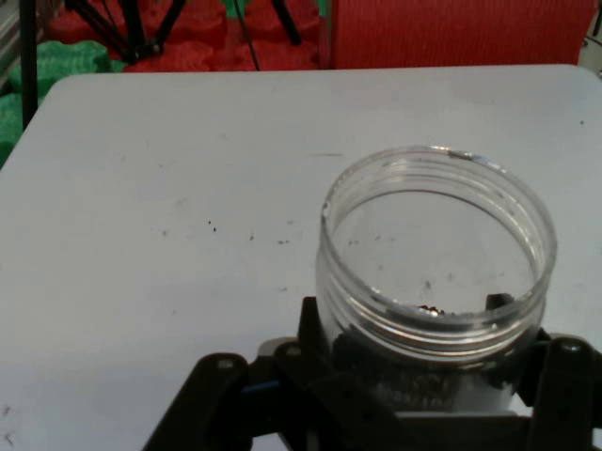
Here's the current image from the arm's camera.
How far into the scene is the spot at (263, 108), counting from the camera? I need it in m.
Answer:
Approx. 0.601 m.
Does the tabletop @ (188, 188) lie beyond 0.24 m of the camera?
Answer:
Yes.
From the camera's point of view, how much farther is the spot at (601, 101) than the spot at (166, 242)? I need it in m.
Answer:
Approx. 0.152 m.
Find which of the spot at (185, 404) and the spot at (104, 355) lies farther from the camera.
Answer:
The spot at (104, 355).
What depth does the camera see the spot at (138, 187) at? I need it in m.
Answer:
Approx. 0.502 m.
Say the depth of the spot at (479, 29). I need it in m.
Answer:
Approx. 0.695 m.
